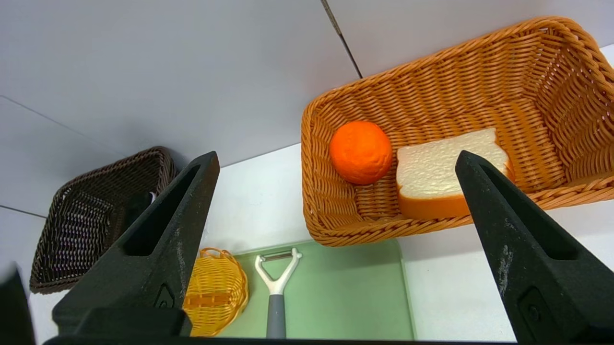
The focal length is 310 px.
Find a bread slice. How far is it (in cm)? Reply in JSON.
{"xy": [431, 199], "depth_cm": 26.7}
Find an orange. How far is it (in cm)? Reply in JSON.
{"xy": [361, 147], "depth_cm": 35.0}
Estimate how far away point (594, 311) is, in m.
0.064
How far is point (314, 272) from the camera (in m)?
0.407
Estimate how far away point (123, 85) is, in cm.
38.3
